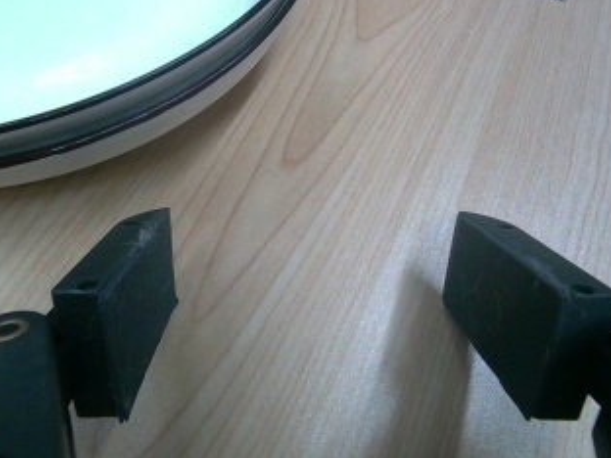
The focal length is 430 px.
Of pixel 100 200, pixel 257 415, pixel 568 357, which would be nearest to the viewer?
pixel 568 357

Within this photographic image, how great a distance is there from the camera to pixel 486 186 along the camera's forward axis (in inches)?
4.87

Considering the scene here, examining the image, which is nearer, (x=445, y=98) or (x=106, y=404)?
(x=106, y=404)

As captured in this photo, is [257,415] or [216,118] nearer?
[257,415]

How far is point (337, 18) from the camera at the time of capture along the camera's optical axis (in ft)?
0.500

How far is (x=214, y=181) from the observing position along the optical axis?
0.118 metres

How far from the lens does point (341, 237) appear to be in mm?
113

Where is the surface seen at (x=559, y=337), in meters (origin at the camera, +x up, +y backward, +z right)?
(-0.016, -0.064, 0.036)

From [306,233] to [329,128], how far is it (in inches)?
1.43

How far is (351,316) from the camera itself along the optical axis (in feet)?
0.339

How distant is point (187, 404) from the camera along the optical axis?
0.091 metres

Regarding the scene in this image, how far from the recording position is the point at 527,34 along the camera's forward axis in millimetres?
155

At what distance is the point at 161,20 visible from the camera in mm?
130

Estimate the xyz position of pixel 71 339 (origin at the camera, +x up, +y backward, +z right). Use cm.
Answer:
(-1.7, -6.3, -3.6)

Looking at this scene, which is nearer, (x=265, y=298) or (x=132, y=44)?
(x=265, y=298)

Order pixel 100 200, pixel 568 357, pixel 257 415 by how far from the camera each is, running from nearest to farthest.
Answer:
1. pixel 568 357
2. pixel 257 415
3. pixel 100 200

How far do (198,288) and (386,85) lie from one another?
8.8cm

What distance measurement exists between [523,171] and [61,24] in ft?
0.482

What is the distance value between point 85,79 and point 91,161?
4.2cm

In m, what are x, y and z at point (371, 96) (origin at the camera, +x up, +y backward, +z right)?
(0.042, -0.136, 0.020)

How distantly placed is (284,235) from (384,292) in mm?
29

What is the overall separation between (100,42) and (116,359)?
0.104m

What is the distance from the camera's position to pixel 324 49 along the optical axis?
14.4cm
